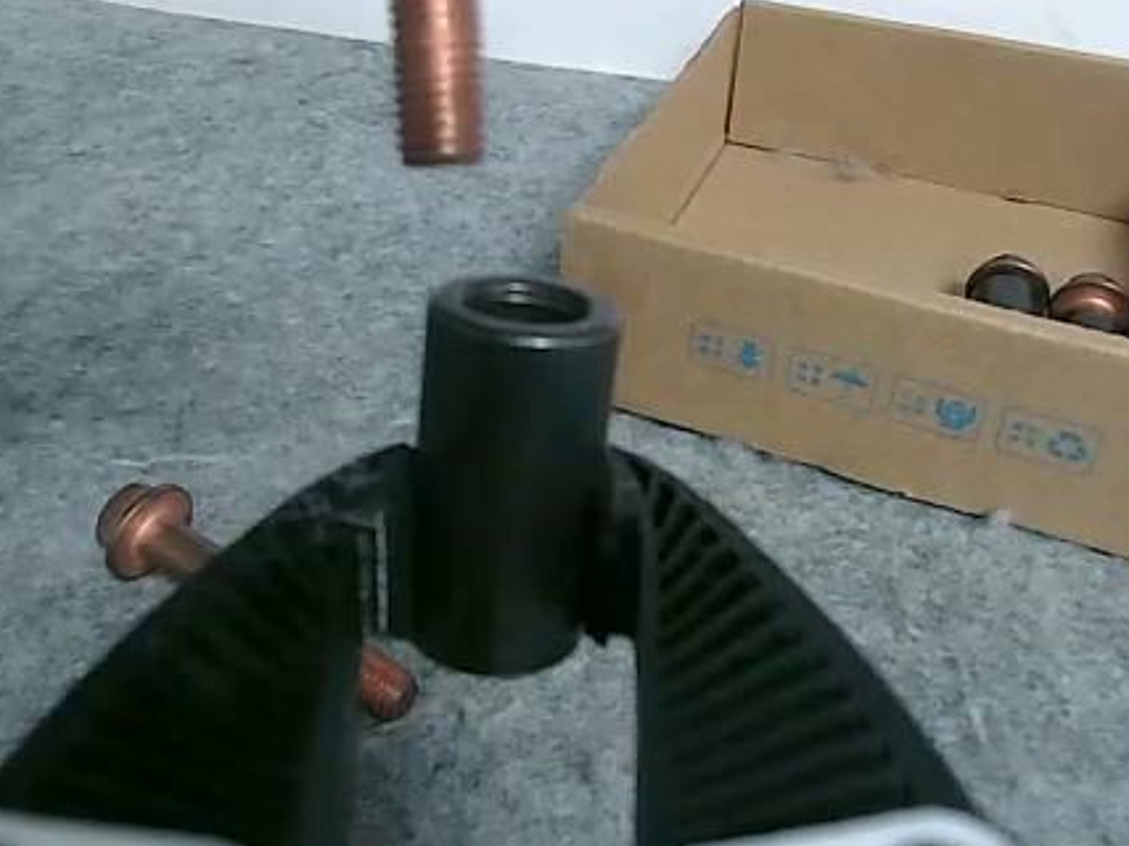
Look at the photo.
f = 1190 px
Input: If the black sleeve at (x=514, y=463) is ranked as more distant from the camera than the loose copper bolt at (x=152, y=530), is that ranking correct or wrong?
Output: wrong
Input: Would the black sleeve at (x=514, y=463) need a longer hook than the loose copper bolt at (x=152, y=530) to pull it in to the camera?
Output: no
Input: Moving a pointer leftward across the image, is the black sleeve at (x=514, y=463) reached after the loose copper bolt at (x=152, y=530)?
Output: no
